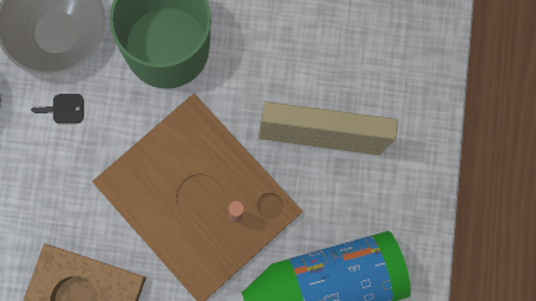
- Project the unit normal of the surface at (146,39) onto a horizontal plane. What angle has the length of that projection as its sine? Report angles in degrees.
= 0
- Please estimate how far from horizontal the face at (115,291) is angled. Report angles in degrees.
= 0
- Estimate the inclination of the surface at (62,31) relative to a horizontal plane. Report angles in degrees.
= 0
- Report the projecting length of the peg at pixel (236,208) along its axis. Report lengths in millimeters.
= 48
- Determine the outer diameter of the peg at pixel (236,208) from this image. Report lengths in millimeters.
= 12
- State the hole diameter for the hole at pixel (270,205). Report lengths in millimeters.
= 22
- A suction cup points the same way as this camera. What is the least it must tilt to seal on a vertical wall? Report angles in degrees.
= 79
